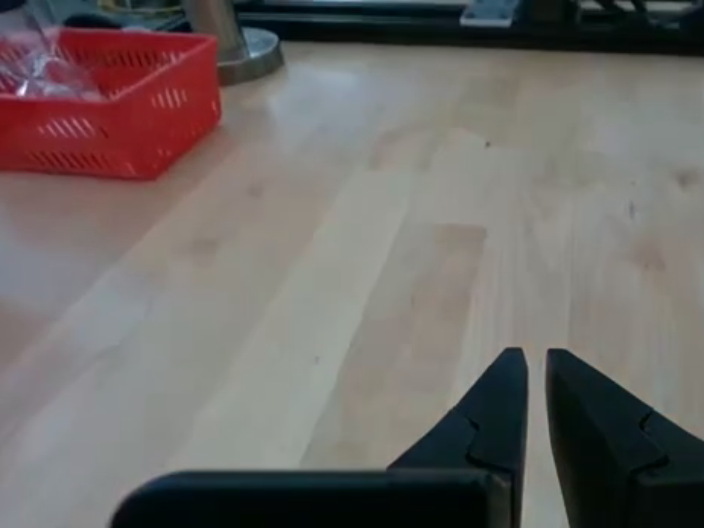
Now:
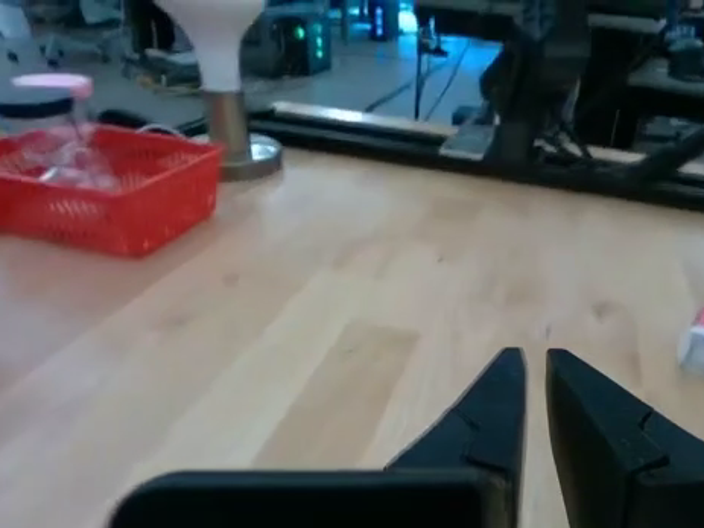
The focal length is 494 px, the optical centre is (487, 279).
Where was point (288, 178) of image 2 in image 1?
[293, 74]
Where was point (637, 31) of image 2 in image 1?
out of view
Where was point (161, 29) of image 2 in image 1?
out of view
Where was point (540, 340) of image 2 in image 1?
[623, 220]
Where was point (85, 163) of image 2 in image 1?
[61, 74]
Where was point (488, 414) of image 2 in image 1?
on the gripper
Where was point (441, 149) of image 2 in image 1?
[462, 19]
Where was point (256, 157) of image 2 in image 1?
[253, 53]
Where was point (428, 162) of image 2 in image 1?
[450, 39]
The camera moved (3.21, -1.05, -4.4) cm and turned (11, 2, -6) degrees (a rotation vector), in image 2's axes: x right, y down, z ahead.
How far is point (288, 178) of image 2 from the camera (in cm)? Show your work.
Same point in image 1: (293, 74)
Lens distortion: small
Corrected for the turn = (293, 74) rotated by (-11, -2, 6) degrees = (302, 157)
Disparity in y = 157 - 178 = -21 px
Pixels from centre = 157 - 279 = -122 px
Depth = (focal length * move down - pixels from centre * move ahead) / disparity = (494 * (-1.05) - (-122) * (-4.4)) / (-21) = (-518.7 - 536.8) / (-21) = -1055.5 / (-21) = 50.3 cm
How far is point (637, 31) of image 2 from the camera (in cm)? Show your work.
Same point in image 1: out of view, so can't triangulate
Depth by eye ~ 81.3 cm
